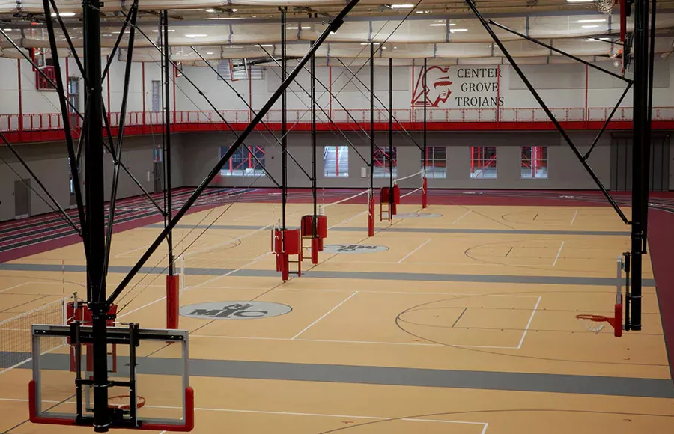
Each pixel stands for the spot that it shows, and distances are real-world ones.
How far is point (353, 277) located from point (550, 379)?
9925 millimetres

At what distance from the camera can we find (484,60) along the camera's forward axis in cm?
4924

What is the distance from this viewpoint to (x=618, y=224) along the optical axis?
3580 cm

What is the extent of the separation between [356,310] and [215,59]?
1988 cm

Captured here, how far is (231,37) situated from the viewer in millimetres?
30335

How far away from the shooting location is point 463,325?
18.3m

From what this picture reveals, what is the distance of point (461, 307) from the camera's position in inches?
792

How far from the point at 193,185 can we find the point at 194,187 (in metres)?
0.15

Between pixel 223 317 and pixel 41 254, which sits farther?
pixel 41 254

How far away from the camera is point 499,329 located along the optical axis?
1794 cm

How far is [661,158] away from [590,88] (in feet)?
17.9

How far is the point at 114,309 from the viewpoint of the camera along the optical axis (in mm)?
13769

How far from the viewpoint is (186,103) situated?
2253 inches

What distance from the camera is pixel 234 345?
17.0 m

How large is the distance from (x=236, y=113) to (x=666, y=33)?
80.3 feet

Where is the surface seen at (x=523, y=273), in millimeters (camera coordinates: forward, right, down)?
(24633, 4869, 1479)

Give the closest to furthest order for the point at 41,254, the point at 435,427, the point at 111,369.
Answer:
the point at 435,427
the point at 111,369
the point at 41,254

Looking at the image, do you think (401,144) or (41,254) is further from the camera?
(401,144)

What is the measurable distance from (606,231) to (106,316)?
27.0 metres

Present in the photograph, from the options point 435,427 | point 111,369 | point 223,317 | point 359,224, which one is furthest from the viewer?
point 359,224

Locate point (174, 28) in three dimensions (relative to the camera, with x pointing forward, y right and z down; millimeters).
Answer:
(30780, -5336, -6194)

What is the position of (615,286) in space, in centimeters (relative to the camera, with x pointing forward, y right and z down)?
(2258, 667, 166)

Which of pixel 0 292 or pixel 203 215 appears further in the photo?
pixel 203 215
